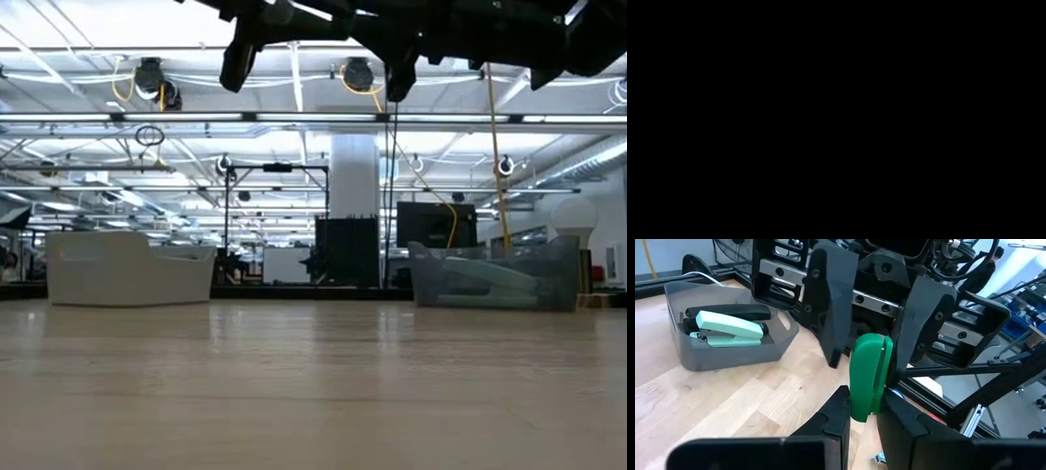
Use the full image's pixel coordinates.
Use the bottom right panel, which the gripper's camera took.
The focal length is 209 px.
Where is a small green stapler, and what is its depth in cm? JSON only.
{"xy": [869, 376], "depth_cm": 9.0}
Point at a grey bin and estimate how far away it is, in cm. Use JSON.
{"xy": [732, 350], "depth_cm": 33.6}
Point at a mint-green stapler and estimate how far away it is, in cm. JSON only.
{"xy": [732, 325], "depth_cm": 36.4}
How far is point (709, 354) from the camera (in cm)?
31.6
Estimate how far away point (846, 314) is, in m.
0.103
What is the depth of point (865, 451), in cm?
38.4
